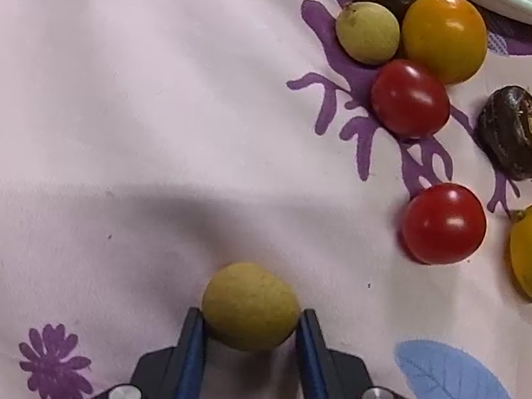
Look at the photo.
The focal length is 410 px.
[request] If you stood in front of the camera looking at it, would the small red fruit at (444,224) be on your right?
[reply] no
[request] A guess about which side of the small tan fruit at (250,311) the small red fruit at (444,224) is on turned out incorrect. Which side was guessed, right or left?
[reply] left
